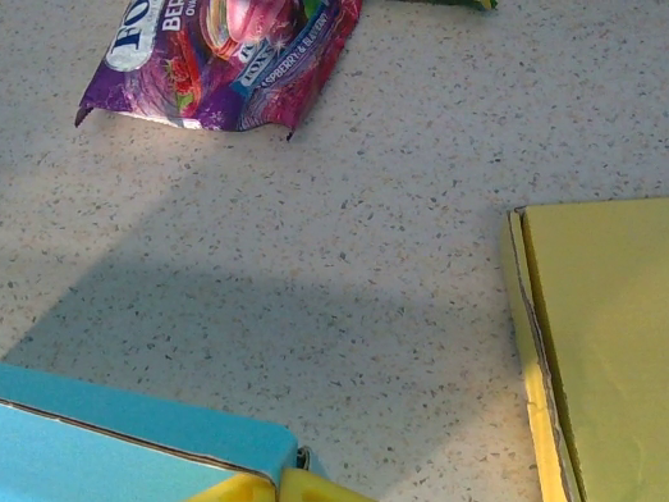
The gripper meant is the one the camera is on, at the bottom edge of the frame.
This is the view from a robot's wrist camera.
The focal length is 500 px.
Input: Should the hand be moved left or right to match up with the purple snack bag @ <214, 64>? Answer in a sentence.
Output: With the gripper as reference, the purple snack bag @ <214, 64> sits to the left.
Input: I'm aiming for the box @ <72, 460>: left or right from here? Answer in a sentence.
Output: To center on the box @ <72, 460>, the arm must translate left.
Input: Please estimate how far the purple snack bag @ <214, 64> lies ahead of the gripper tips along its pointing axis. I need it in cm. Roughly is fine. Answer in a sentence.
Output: For the fingertips to be even with the purple snack bag @ <214, 64>, the arm must advance 26 centimetres.
